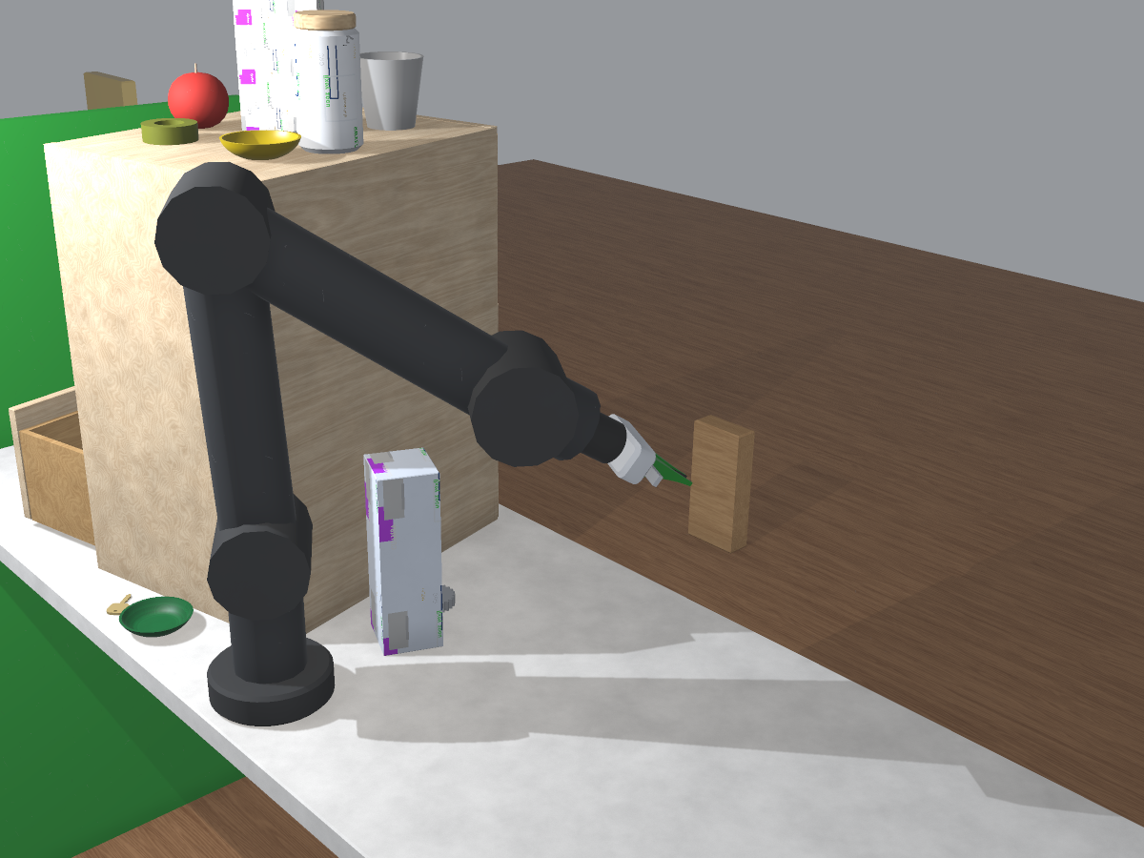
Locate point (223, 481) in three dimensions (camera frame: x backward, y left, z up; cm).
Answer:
(-128.2, 32.8, -5.0)

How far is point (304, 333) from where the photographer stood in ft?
4.613

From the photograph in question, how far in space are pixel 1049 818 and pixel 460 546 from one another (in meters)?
0.776

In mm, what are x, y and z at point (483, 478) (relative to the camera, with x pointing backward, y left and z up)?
(-1746, 113, -63)

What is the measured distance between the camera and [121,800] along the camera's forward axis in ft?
7.569

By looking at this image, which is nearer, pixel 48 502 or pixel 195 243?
pixel 195 243

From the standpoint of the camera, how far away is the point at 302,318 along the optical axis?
1.221 m

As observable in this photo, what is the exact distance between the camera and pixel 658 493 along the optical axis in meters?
3.642

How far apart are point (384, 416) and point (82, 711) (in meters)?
0.994

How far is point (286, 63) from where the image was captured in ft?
4.974

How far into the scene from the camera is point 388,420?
1.555 m

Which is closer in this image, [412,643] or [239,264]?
[239,264]

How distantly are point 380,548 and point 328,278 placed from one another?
1.132ft

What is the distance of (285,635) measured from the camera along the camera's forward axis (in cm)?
135.1

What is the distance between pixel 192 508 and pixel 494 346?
1.554 feet

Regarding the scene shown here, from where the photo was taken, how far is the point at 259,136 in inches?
56.79

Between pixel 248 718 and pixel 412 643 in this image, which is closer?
pixel 248 718
